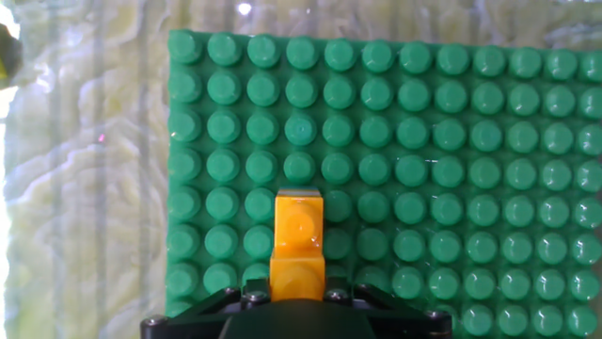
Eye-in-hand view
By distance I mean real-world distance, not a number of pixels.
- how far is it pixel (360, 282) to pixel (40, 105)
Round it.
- About 33 centimetres.
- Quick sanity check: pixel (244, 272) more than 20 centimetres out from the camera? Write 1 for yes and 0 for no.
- 1
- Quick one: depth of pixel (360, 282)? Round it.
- About 36 centimetres.
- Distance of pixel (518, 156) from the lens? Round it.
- About 37 centimetres.
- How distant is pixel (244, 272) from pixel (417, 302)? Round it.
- About 15 centimetres.
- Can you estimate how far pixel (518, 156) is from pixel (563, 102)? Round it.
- About 6 centimetres.
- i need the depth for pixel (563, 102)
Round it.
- About 37 centimetres.
